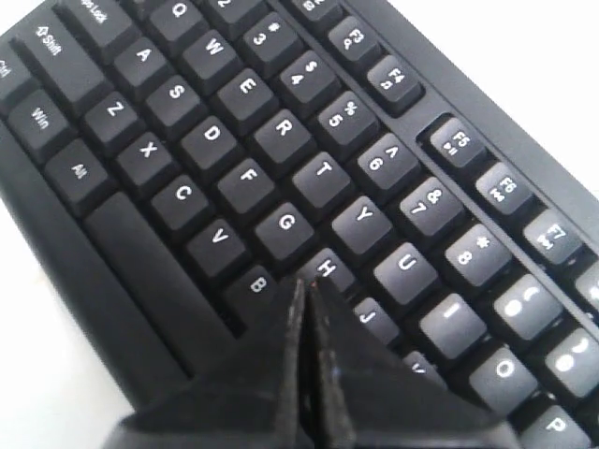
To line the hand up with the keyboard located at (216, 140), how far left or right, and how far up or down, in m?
0.028 to the left; 0.041 up
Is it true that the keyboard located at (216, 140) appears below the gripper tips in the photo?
no
